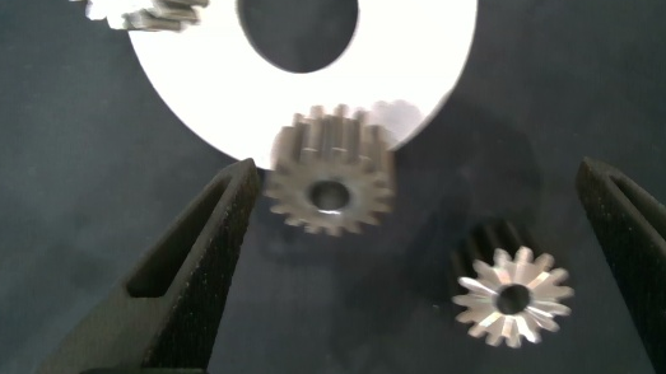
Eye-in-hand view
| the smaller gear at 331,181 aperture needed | 4cm |
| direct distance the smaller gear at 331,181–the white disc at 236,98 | 6cm |
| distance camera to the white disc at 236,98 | 17cm |
